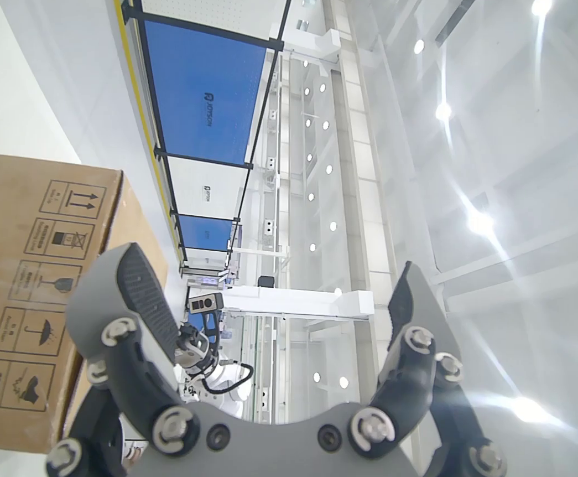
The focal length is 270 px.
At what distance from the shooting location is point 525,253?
3.595m

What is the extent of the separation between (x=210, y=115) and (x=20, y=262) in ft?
9.241

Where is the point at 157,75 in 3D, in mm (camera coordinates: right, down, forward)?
(-1152, -1429, 2258)

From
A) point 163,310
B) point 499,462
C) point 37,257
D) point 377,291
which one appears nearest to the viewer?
point 499,462

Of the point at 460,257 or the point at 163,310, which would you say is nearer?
the point at 163,310

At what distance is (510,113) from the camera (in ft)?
12.735

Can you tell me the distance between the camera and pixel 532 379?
10.720ft

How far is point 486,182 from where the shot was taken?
4232 millimetres

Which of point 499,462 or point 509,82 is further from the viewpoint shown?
point 509,82

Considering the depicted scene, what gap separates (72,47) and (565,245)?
500.9 cm

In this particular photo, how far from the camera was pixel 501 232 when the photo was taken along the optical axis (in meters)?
3.970

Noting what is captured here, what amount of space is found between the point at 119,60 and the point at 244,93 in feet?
3.327

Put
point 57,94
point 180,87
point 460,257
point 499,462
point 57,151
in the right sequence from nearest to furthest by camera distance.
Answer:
point 499,462
point 57,151
point 57,94
point 180,87
point 460,257

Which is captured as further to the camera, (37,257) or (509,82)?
(509,82)

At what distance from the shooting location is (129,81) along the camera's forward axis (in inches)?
81.79

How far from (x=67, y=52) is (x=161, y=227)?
108.25 inches

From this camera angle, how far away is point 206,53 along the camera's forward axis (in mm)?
2112

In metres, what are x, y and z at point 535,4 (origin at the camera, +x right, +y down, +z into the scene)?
(3.417, -3.245, 3.401)

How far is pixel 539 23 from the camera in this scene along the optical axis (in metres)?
3.408

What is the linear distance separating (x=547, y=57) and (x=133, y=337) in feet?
17.584

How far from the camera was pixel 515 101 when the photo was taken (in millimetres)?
3806

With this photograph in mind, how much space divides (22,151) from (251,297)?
5586 millimetres

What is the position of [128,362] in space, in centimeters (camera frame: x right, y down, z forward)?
(-4.4, 3.4, 6.8)
